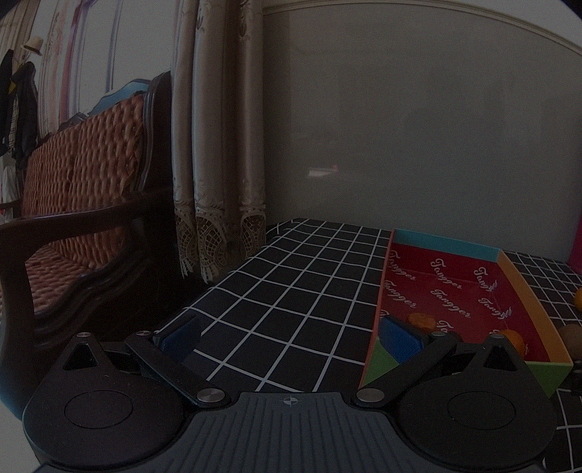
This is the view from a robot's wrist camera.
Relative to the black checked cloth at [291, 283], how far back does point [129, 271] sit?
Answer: Around 24.6 cm.
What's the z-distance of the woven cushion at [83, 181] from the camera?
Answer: Around 66.7 cm.
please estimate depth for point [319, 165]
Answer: Around 57.9 cm.
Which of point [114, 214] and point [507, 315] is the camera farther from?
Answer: Point [114, 214].
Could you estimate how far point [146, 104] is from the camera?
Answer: Around 53.6 cm.
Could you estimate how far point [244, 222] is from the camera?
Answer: Around 59.9 cm.
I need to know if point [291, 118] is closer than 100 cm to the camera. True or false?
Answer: True.
